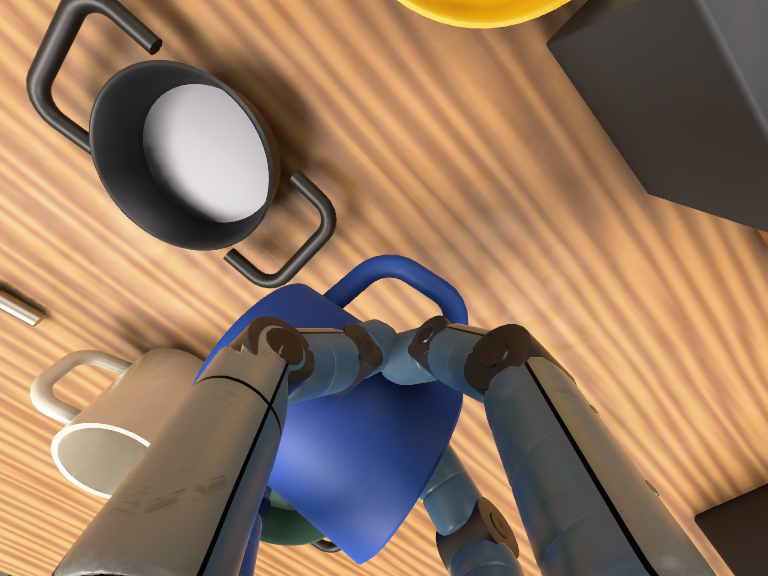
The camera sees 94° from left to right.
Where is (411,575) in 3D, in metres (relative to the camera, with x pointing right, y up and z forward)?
(0.034, -0.360, 0.450)

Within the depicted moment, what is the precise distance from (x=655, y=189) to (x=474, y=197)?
0.359ft

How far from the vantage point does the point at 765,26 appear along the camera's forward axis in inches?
4.31

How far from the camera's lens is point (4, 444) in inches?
14.02

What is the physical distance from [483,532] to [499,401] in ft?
0.189

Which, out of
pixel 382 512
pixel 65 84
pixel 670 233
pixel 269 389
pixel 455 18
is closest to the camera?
pixel 269 389

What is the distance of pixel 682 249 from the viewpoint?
0.256m

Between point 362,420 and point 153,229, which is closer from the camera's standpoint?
point 362,420

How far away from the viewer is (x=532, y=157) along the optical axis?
0.756 feet

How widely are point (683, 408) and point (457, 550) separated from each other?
331 millimetres

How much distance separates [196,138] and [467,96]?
0.553 feet

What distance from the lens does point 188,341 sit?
0.298m

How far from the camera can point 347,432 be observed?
0.381 ft

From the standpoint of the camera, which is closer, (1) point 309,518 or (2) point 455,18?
(1) point 309,518

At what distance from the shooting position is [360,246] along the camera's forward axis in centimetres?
25.9

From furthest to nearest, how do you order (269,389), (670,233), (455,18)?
(670,233) → (455,18) → (269,389)

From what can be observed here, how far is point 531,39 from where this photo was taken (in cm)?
20.3

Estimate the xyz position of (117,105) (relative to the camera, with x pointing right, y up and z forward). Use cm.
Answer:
(-14.5, 9.9, 19.6)

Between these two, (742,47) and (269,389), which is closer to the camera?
(269,389)

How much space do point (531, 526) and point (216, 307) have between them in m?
0.279

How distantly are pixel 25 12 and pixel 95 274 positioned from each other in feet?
0.529

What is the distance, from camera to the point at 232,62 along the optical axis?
0.210 meters

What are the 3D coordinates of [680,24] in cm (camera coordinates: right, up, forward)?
(9.7, 8.7, 11.8)
